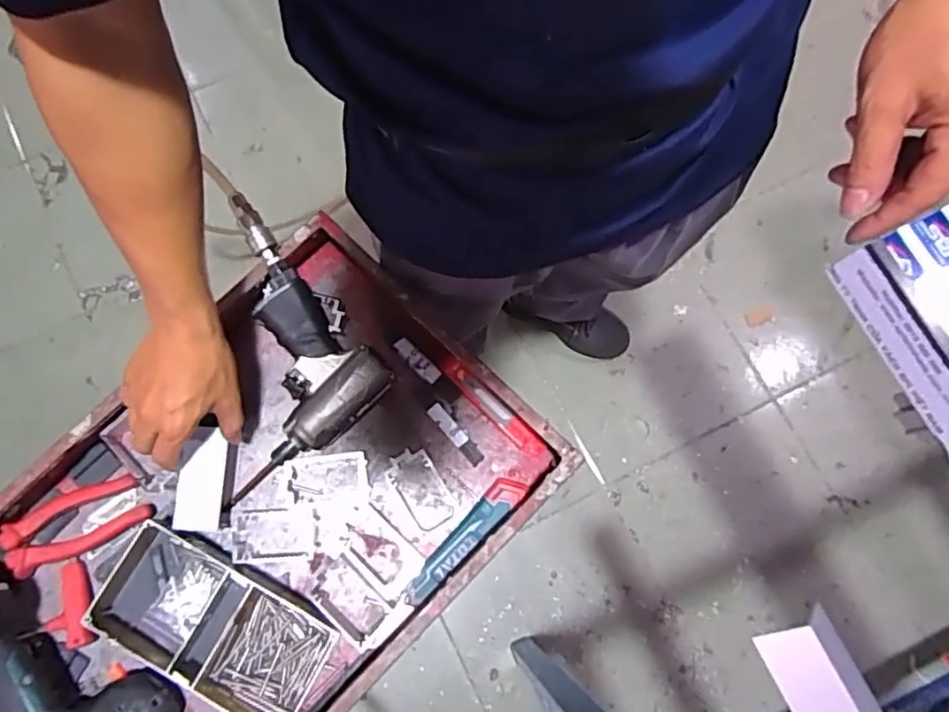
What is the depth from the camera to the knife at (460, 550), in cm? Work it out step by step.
Edge pixels: (519, 480), (407, 600)
Physical span across the line of sight ≈ 15.6 cm
Apparent span = sqrt((519 - 407)^2 + (600 - 480)^2) = 164 px
Focal length ≈ 640 px
Distance = focal length * physical span / apparent span = 640 * 15.6 / 164 = 60.9 cm
